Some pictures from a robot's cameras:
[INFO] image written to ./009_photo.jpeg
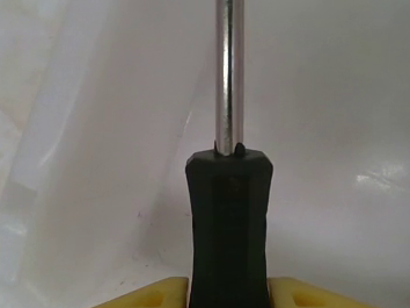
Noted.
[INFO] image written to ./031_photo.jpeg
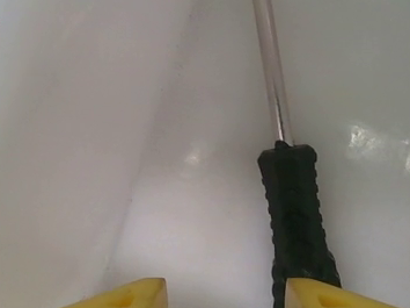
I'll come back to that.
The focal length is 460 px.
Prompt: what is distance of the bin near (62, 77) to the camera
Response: 14.2 cm, roughly.

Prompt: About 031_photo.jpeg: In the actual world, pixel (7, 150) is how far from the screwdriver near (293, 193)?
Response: Around 9.1 cm.

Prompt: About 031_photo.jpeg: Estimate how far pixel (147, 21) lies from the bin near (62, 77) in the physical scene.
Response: They're about 3.2 cm apart.

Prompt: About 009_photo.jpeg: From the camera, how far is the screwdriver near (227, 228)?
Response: It's roughly 8.1 cm from the lens.

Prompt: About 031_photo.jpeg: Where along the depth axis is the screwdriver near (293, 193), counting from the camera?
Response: 11.9 cm, roughly.

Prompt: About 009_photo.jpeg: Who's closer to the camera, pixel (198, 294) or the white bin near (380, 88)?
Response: Pixel (198, 294) is closest.

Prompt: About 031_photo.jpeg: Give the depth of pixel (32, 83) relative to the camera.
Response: About 14.4 cm.

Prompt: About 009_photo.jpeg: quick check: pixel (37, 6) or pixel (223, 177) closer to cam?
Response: Pixel (223, 177) is nearer the lens.

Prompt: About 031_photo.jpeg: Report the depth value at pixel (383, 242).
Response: It's about 12.8 cm away.

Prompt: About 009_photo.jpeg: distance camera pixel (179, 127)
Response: Roughly 16.2 cm from the viewpoint.

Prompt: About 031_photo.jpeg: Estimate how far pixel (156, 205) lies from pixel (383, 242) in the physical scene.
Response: Estimated: 6.6 cm.

